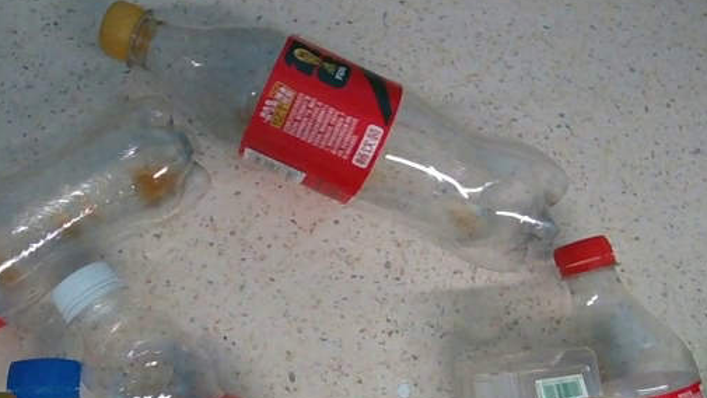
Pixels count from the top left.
How long is the colourful-labelled bottle @ [305, 114]? Roughly is fine.
25 cm
What width must the gripper clear to close on the colourful-labelled bottle @ [305, 114]? Roughly is fine.
7 cm
Where along the depth axis is the colourful-labelled bottle @ [305, 114], counting from the camera? Roughly is fine.
26 cm
Depth reading at the blue cap @ [41, 380]? Roughly is fine.
23 cm
